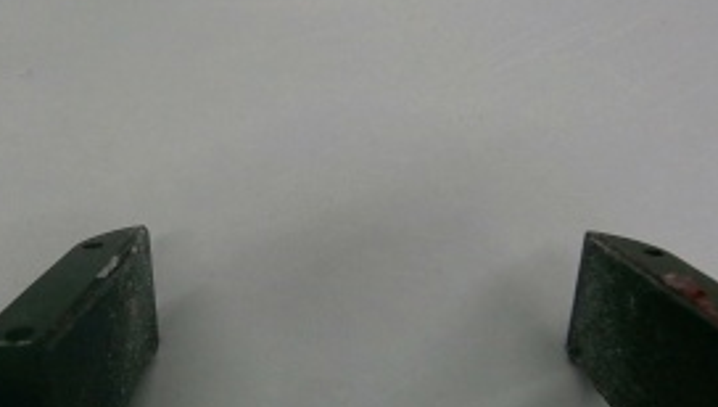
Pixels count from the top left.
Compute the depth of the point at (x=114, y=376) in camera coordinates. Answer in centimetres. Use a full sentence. The point at (x=114, y=376) lies at roughly 7.3 centimetres from the camera.
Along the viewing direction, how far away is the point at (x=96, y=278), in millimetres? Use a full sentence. Seen from the camera, the point at (x=96, y=278) lies at a depth of 72 millimetres.
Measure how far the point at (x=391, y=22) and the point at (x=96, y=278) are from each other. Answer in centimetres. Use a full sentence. The actual distance between the point at (x=391, y=22) and the point at (x=96, y=278) is close to 10.6 centimetres.
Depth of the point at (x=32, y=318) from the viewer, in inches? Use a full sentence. Measured from the camera, the point at (x=32, y=318) is 2.4 inches away.
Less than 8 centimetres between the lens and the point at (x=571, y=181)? no
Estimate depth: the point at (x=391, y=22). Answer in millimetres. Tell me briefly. The point at (x=391, y=22) is at a depth of 151 millimetres.
